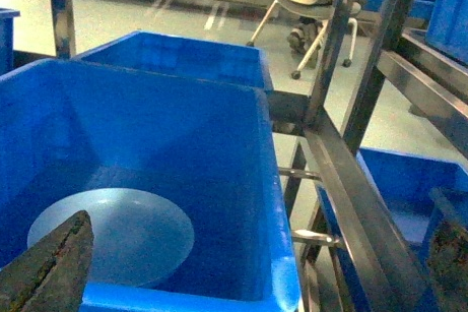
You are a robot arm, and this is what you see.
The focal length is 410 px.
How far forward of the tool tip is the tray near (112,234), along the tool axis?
287mm.

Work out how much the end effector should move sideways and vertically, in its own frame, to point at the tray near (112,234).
149mm left, 279mm down.

